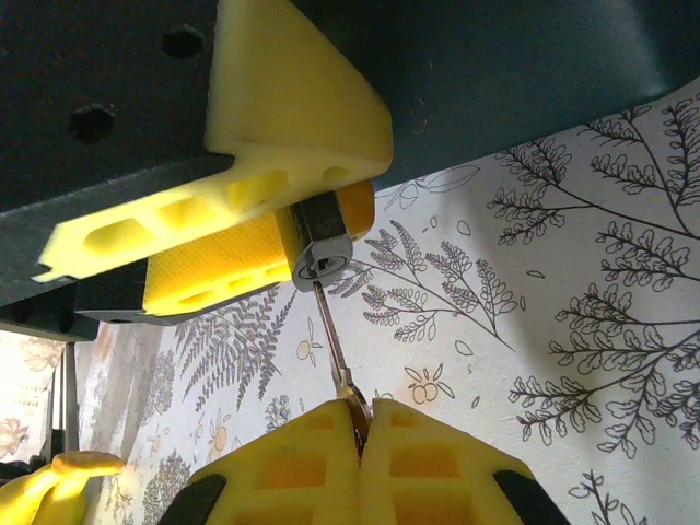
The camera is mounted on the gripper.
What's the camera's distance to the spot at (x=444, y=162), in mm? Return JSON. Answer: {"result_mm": 112}
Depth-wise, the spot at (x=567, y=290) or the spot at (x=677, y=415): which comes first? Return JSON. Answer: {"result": "spot at (x=677, y=415)"}
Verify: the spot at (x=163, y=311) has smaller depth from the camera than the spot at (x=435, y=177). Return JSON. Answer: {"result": true}
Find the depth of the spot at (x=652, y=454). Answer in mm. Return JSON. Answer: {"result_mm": 78}
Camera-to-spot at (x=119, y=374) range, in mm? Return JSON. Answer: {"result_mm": 360}
